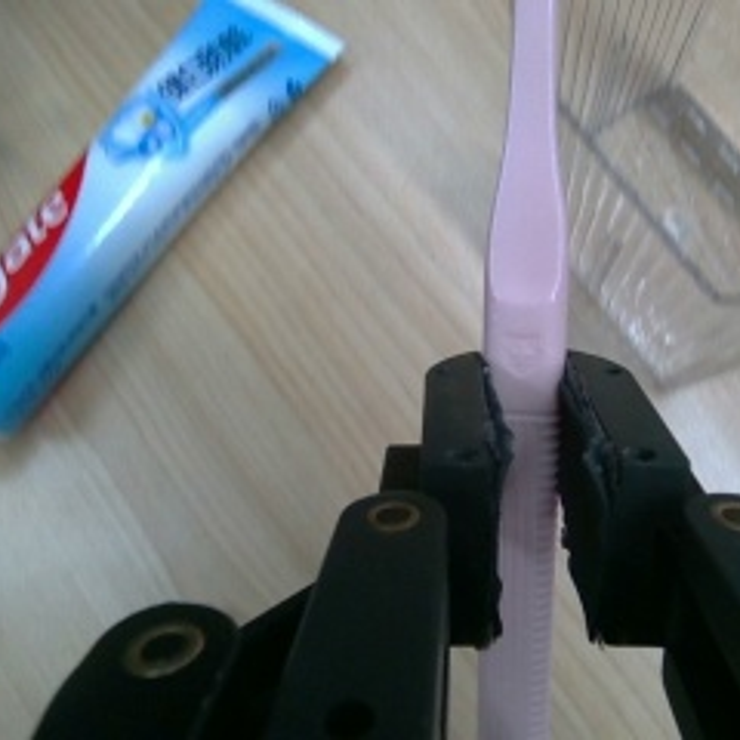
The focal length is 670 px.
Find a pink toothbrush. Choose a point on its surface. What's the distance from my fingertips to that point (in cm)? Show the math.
Where the fingertips would meet: pixel (517, 408), depth ≈ 11.2 cm
Pink toothbrush: pixel (528, 232), depth ≈ 8.7 cm
Forward = object depth - fingertip depth = 8.7 - 11.2 = -2.5 cm
Right of the fingertips ≈ 0.0 cm
Down from the fingertips ≈ -2.4 cm
Straight-line distance = √(forward² + right² + down²) = √((-2.5)² + 0.0² + (-2.4)²) = 3.5 cm
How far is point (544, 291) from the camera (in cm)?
8.8
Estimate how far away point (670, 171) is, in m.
0.25
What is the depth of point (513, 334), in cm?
9.0
